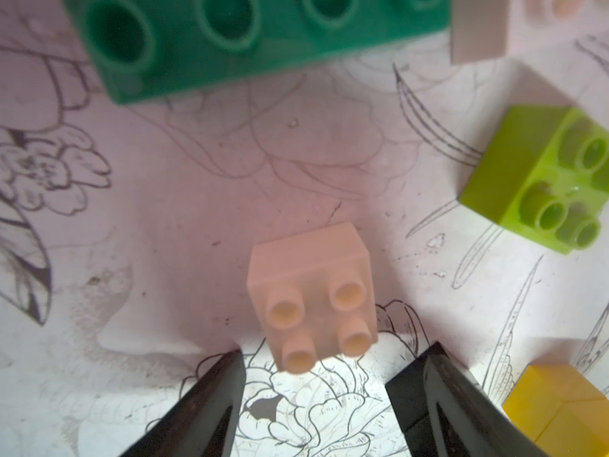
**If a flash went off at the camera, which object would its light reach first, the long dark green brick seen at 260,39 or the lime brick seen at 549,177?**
the long dark green brick

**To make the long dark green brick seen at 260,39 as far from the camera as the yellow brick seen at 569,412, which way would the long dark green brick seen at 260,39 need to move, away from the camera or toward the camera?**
away from the camera

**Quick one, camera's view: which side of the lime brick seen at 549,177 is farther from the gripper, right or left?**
right

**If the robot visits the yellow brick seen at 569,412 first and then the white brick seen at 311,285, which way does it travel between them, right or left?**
left

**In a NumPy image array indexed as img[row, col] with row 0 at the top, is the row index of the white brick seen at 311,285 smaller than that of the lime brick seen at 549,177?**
no

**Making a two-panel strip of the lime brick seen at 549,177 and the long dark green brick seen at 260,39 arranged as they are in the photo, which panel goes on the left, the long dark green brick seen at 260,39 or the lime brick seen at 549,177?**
the long dark green brick

